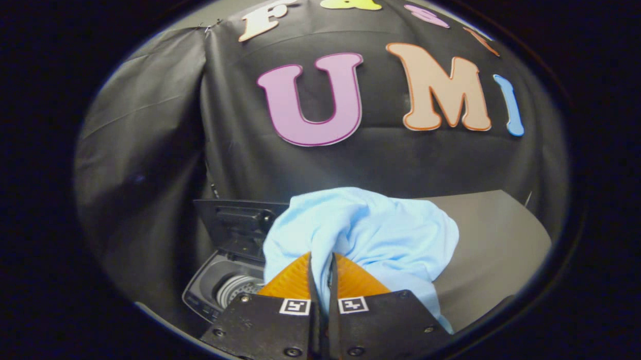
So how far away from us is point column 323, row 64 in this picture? Roughly 13.7 inches
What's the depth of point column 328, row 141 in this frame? Roughly 17.8 inches
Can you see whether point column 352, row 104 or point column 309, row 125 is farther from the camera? Point column 309, row 125
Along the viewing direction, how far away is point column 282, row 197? Roughly 22.7 inches
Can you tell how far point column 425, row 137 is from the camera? Roughly 14.5 inches
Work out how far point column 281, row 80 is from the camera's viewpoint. Roughly 15.7 inches
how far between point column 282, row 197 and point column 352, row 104 Roughly 16.1 inches
